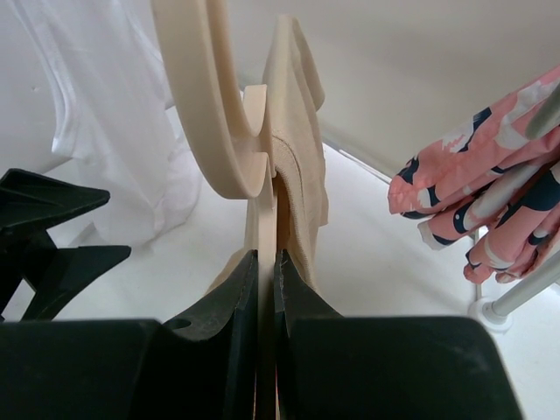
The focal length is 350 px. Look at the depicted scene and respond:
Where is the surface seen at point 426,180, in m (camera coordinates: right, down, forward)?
(0.128, -0.028, 0.305)

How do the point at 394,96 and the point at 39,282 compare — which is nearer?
the point at 39,282

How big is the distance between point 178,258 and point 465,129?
19.48 inches

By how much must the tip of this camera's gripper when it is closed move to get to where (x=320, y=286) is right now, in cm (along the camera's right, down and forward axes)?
(7.2, 10.7, 44.2)

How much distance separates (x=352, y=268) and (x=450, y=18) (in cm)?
41.5

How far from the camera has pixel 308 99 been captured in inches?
8.35

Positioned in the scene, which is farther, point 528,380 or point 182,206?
point 182,206

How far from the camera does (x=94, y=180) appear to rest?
1.396 feet

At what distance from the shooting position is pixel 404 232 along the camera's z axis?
66.0 centimetres

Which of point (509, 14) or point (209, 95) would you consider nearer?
point (209, 95)

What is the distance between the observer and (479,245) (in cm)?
30.3

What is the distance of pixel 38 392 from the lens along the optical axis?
30 mm

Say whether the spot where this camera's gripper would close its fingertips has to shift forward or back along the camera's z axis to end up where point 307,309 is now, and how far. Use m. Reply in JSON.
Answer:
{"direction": "back", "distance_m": 0.067}

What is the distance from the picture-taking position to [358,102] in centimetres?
70.6

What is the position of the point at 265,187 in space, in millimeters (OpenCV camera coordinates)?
(-6, -10, 135)

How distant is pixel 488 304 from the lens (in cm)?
54.9

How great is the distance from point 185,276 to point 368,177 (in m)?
0.426

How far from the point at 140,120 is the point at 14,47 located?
310mm

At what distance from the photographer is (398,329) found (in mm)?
33

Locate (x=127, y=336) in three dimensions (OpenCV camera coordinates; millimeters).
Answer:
(-15, 12, 33)

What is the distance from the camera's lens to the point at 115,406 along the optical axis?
29 millimetres

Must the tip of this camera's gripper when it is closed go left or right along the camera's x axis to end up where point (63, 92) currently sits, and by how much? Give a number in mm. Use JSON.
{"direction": "left", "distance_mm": 217}

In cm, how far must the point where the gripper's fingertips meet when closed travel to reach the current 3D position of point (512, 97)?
20.0

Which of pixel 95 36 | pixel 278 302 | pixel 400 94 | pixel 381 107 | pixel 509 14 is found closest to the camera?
pixel 278 302

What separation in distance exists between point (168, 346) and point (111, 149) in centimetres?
44.7

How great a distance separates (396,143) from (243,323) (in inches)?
27.08

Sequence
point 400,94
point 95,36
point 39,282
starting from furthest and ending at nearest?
point 400,94 → point 95,36 → point 39,282
